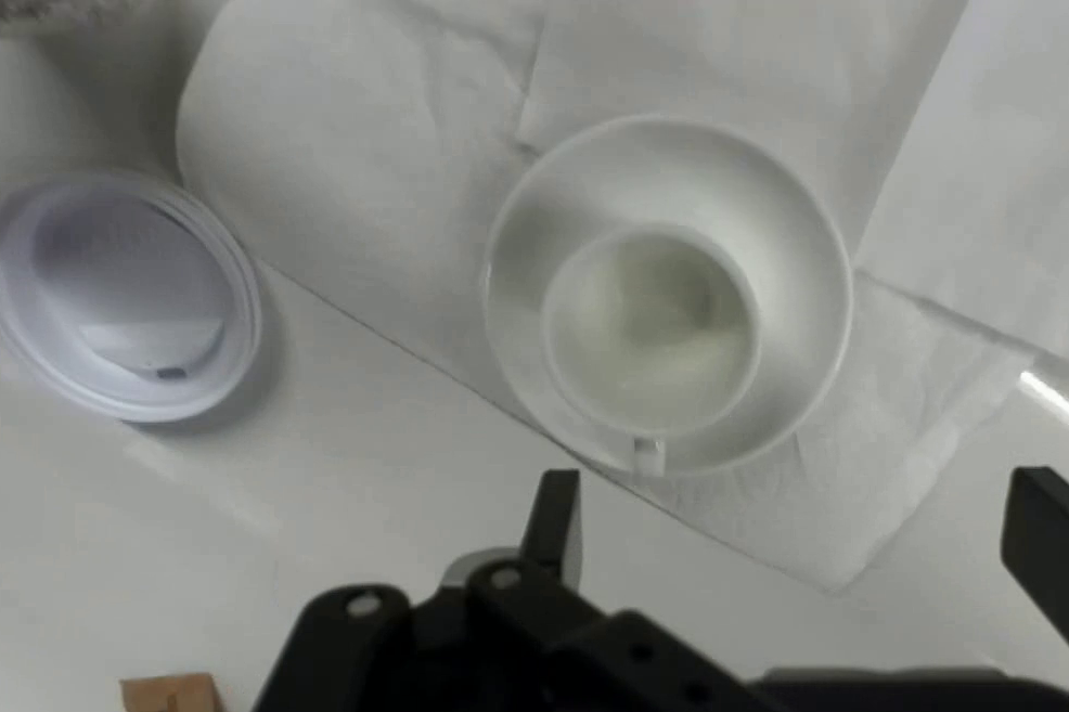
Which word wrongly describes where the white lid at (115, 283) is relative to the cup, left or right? Right
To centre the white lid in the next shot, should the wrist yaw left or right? Left
